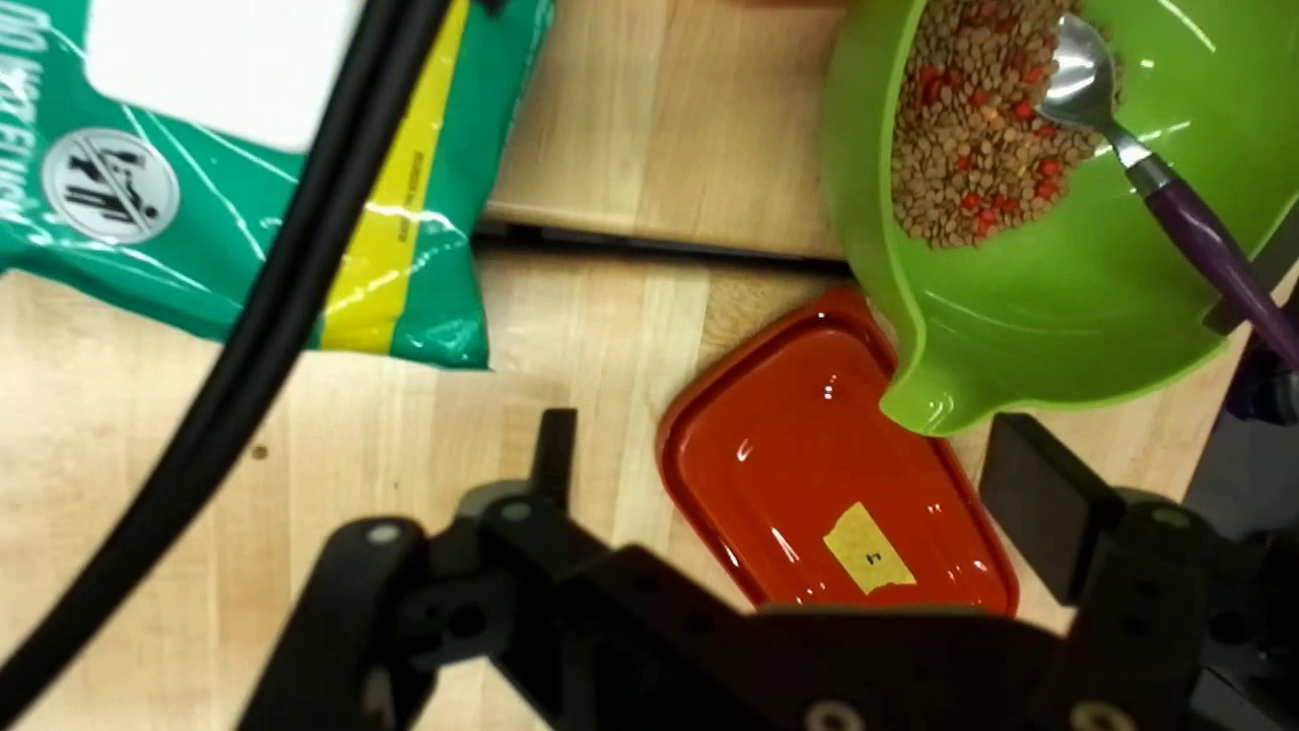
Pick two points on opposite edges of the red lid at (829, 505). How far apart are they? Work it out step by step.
Real span ~ 11.7 cm
Edges: (724, 568), (942, 439)
Span in pixels = sqrt((942 - 724)**2 + (568 - 439)**2) = 253 px
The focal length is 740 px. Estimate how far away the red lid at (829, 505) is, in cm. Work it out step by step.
Distance = focal length * real span / span in pixels = 740 * 11.7 / 253 = 34.2 cm
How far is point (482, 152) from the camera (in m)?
0.22
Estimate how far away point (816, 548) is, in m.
0.35
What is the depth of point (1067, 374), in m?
0.27
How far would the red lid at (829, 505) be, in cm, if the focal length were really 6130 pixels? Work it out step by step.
Distance = focal length * real span / span in pixels = 6130 * 11.7 / 253 = 283.5 cm
